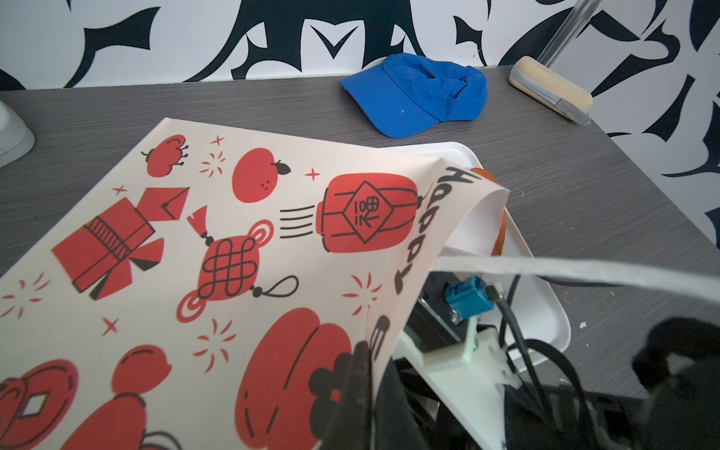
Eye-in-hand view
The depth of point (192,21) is 36 cm.
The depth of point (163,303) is 15 cm.
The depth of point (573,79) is 65 cm.
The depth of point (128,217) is 18 cm.
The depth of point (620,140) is 59 cm.
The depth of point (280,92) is 42 cm.
